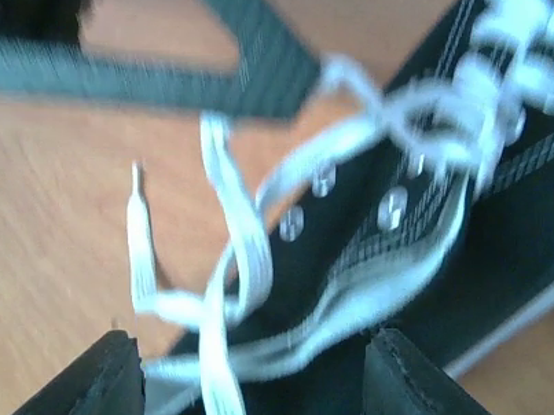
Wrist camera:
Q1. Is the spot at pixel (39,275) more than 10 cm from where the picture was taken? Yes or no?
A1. yes

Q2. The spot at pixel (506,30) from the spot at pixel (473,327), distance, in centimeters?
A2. 8.3

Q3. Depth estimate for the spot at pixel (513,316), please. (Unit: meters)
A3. 0.144

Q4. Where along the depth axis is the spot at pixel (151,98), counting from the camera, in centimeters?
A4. 10.1

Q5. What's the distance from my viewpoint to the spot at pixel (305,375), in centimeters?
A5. 15.3

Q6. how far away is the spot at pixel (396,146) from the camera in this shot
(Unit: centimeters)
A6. 15.3

